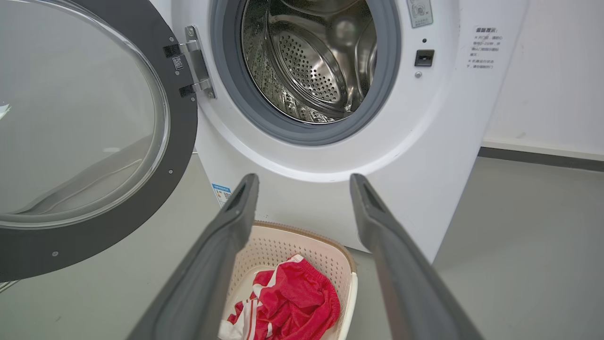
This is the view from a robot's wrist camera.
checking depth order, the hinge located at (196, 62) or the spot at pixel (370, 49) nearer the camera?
The hinge located at (196, 62).
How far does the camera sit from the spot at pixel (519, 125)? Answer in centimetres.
79.1 cm.
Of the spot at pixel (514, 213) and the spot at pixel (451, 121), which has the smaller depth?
The spot at pixel (451, 121).
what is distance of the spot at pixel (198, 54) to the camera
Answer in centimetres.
46.2 cm.
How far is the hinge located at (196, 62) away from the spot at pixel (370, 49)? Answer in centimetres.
48.2 cm.
